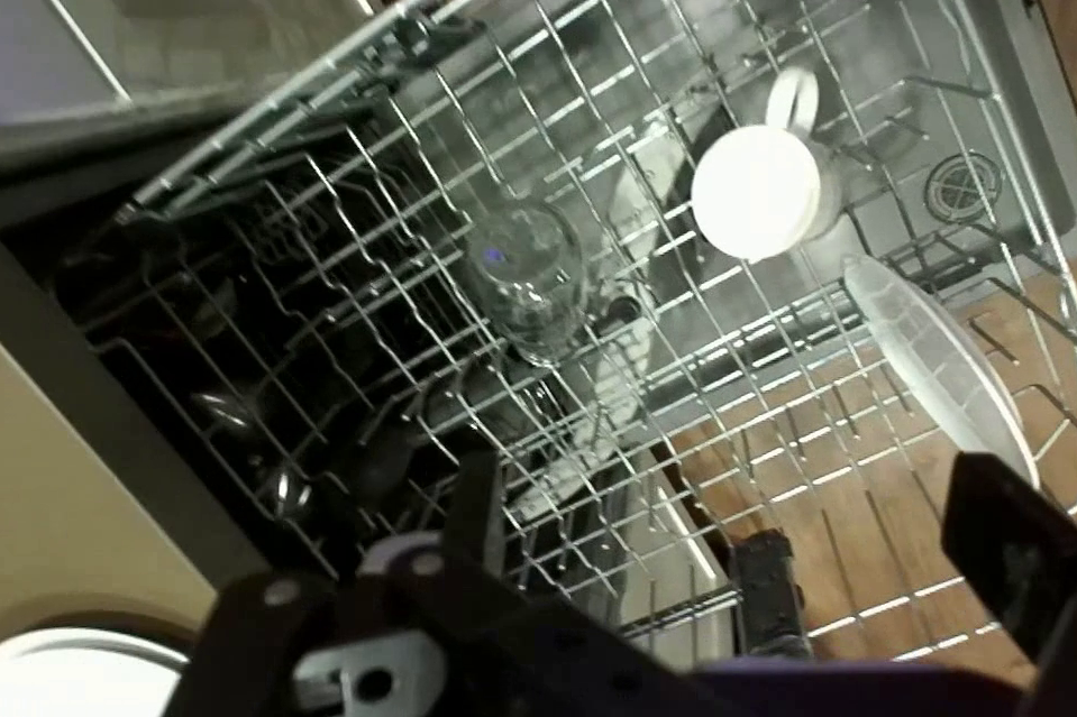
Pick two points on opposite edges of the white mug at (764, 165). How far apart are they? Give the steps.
Actual size: about 8.6 cm
Edges: (691, 183), (827, 151)
Apparent size = sqrt((827 - 691)^2 + (183 - 151)^2) = 140 px
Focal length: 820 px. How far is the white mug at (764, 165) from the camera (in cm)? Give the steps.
Distance from the camera = focal length * actual size / apparent size = 820 * 8.6 / 140 = 50.4 cm
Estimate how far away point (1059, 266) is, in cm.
47.2
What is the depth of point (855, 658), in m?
1.53
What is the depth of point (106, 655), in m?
0.40
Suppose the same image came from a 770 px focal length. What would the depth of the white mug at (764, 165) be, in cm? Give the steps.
Distance from the camera = focal length * actual size / apparent size = 770 * 8.6 / 140 = 47.3 cm
